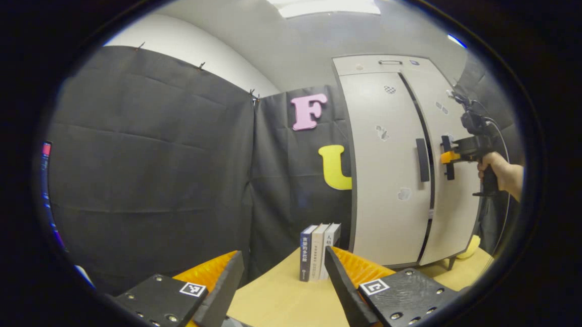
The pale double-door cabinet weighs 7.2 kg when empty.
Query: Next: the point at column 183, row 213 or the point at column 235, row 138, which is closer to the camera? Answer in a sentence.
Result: The point at column 183, row 213 is closer.
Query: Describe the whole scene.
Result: A fisheye view shows a gripper with orange fingers over a light wooden surface where a few books stand upright. Behind them are dark fabric panels with a pink letter F and a yellow letter U, next to a pale double-door cabinet. On the right, a hand holds a dark device with an orange part near the cabinet's handles.
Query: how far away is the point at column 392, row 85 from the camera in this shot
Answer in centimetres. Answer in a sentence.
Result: I'd estimate 44.6 cm.
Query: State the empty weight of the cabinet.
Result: The cabinet weighs 7.2 kg when empty.
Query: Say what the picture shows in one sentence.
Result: The picture shows a wide-angle gripper view of a pale cabinet, some upright books, and dark fabric panels decorated with colourful letters.
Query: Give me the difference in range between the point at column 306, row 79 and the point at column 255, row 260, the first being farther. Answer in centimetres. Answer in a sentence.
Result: It's 142.9 cm deeper.
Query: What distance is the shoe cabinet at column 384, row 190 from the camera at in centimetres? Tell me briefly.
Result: Maybe 43.9 cm.
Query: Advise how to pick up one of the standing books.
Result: Grip it gently across its spine and lift it straight up so that the neighbouring books don't topple.
